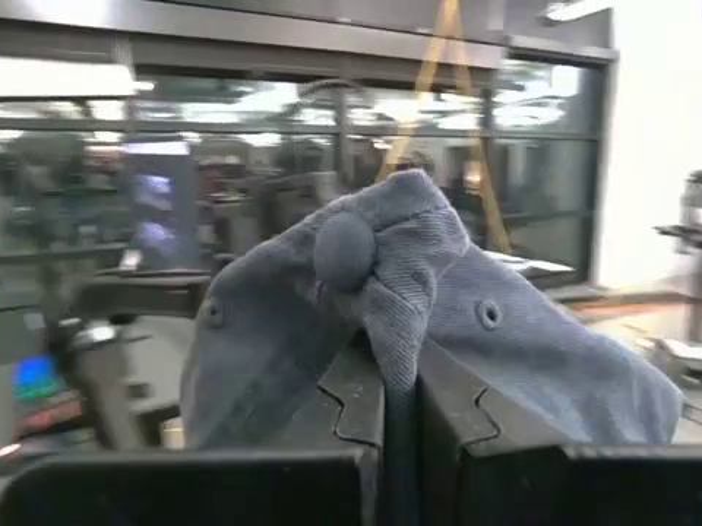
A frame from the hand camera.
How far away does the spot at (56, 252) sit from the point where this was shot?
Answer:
about 351.8 cm
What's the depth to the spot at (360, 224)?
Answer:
about 9.8 cm
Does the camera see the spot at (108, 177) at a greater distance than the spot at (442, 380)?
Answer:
yes
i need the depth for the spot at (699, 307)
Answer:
about 337.2 cm
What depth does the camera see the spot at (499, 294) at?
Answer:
about 11.0 cm
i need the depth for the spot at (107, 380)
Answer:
about 56.4 cm
